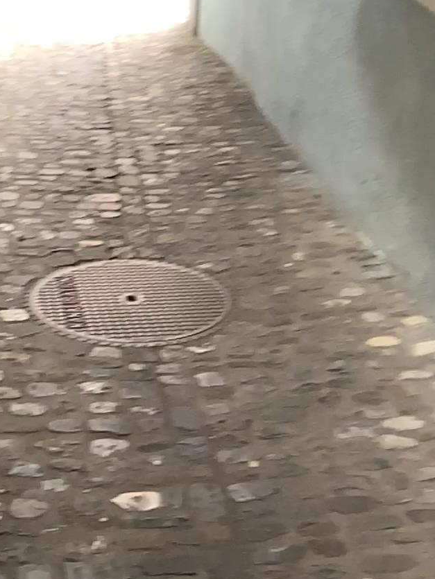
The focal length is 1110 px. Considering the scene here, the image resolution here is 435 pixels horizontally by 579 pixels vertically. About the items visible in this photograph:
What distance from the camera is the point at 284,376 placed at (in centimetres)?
329

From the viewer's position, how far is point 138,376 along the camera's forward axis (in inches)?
129

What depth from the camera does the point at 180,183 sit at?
4.85 metres

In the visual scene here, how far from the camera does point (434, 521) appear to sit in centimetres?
264

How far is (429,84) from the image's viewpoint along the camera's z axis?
11.9 feet

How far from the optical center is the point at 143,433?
2.98m

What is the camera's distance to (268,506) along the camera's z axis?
2.70 m

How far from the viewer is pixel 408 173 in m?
3.83

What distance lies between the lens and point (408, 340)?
348 centimetres
